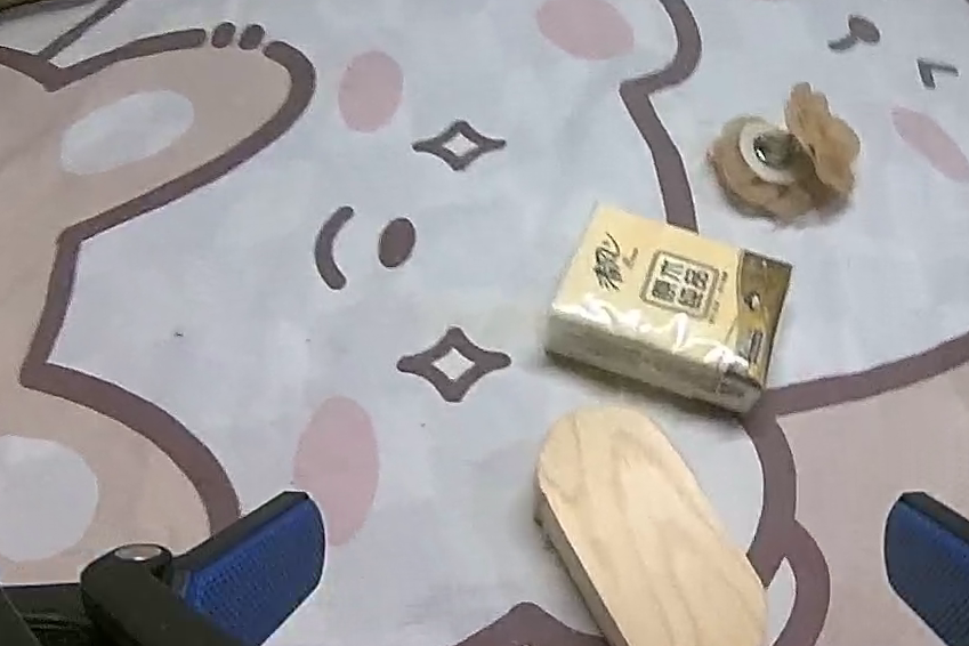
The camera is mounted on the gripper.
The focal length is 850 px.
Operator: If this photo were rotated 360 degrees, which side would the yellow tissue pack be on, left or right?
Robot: right
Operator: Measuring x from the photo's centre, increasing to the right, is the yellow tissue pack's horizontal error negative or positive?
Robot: positive
